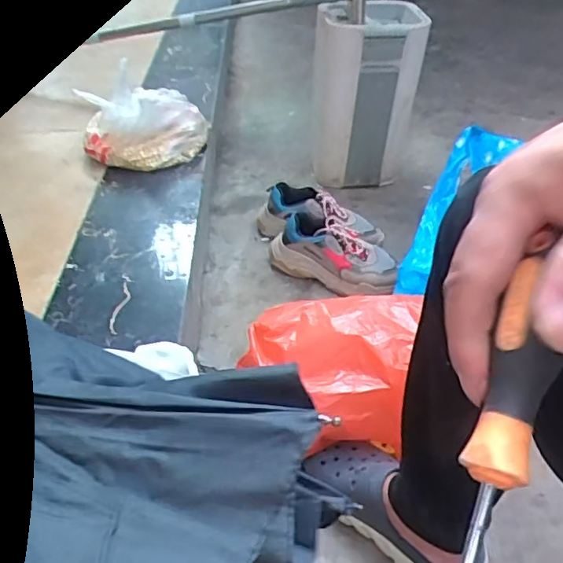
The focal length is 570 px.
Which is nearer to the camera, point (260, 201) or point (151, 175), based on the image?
point (151, 175)

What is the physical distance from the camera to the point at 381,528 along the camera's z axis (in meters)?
0.723

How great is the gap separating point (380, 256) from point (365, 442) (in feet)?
1.476

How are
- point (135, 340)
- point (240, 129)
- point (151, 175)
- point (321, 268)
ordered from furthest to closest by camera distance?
point (240, 129)
point (151, 175)
point (321, 268)
point (135, 340)

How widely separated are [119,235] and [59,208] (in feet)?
0.761

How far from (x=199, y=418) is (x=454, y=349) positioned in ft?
0.321

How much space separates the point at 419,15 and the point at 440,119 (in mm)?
497

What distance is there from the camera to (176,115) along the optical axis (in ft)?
4.639

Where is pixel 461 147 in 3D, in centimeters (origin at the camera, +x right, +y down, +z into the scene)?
(37.6, -27.9, 118.0)

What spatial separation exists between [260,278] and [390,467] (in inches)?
23.08

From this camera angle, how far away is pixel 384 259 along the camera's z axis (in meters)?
1.144

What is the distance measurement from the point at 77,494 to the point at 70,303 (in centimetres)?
79.9

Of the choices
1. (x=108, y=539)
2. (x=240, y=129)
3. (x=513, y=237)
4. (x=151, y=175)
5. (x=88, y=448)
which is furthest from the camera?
(x=240, y=129)

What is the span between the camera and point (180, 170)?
4.292 ft

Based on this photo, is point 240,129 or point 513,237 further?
point 240,129

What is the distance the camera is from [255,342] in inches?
33.94

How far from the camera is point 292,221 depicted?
119.9 cm

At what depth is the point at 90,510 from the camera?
0.533 ft

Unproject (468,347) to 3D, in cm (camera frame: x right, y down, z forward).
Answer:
(6.9, 2.5, 21.0)

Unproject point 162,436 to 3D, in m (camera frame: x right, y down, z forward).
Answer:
(-0.039, 0.050, 0.184)

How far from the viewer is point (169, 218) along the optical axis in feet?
3.641

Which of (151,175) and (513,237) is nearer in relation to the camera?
(513,237)

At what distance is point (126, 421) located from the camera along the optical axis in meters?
0.189
